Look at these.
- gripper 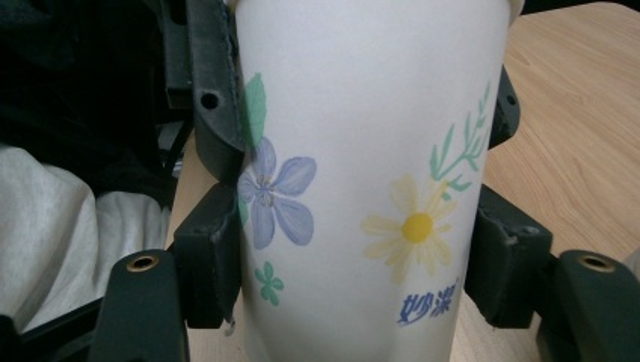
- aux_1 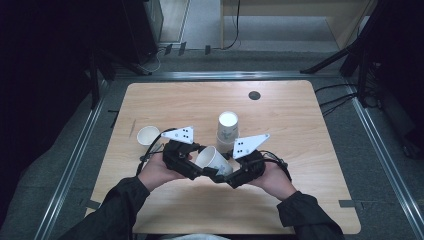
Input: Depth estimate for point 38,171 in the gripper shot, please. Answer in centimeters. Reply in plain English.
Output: It's roughly 23.2 centimeters from the lens.
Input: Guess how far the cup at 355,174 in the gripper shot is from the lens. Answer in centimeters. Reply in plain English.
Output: Looks like 5.7 centimeters.
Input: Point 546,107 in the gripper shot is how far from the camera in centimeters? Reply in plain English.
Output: Roughly 32.5 centimeters from the viewpoint.
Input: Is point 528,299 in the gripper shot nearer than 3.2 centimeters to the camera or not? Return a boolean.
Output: False
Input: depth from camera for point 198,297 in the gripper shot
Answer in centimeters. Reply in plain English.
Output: The depth is 6.8 centimeters.
